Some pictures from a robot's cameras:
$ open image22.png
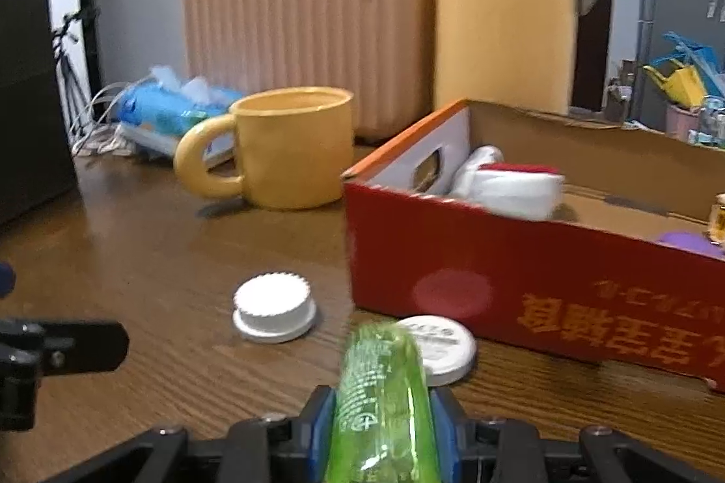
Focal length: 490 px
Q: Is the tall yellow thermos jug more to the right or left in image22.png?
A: right
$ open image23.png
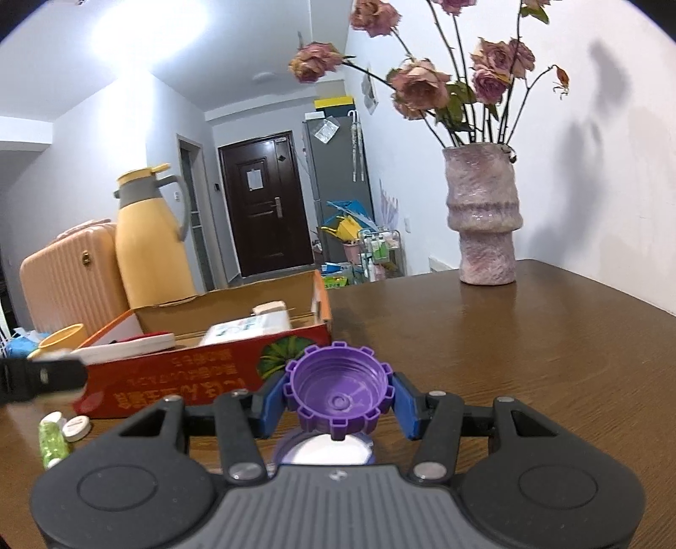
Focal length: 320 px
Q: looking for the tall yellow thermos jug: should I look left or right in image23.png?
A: left
